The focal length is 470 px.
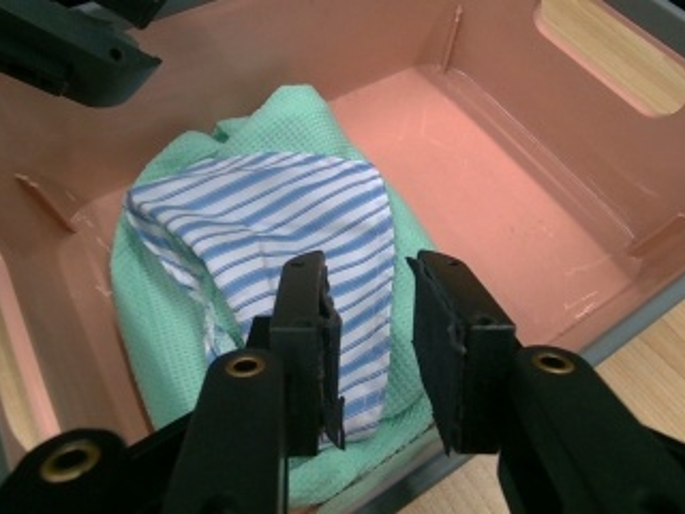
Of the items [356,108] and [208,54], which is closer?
[208,54]

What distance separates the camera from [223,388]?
64 millimetres

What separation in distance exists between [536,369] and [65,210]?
0.223m

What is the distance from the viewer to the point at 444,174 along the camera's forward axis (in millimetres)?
249

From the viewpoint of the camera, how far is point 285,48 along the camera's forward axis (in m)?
0.228

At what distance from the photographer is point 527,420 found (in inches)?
2.54

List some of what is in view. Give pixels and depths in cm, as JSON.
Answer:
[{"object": "pink bin", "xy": [564, 183], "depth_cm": 24.9}, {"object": "striped cloth", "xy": [307, 230], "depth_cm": 20.0}]

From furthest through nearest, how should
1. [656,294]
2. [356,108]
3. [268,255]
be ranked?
[356,108]
[268,255]
[656,294]

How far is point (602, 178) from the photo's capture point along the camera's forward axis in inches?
9.38

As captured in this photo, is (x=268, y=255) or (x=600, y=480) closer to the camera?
(x=600, y=480)

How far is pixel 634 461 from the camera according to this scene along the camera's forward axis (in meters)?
0.052

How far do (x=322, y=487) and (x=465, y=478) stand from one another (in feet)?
0.202

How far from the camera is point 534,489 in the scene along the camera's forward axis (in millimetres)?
64

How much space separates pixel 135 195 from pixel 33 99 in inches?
2.06

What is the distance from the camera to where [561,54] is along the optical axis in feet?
0.752

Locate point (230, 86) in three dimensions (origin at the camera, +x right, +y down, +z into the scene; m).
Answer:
(-0.056, -0.084, 0.228)

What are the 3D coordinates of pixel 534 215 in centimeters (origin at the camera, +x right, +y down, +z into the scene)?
(9.7, -2.1, 23.9)

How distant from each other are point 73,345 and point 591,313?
221 millimetres
